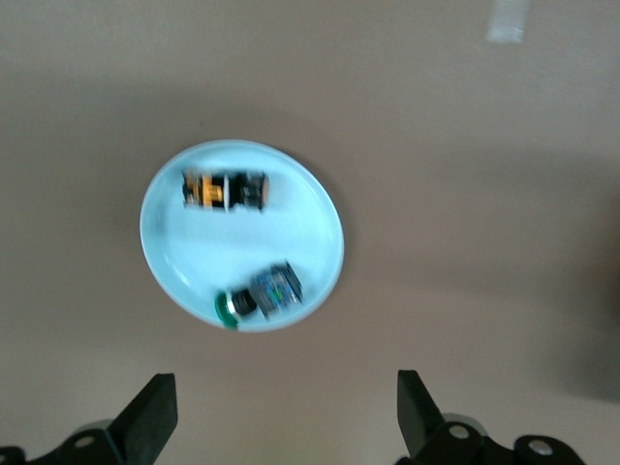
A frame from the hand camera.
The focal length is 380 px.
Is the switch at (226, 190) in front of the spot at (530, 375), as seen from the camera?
yep
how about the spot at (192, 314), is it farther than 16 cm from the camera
yep
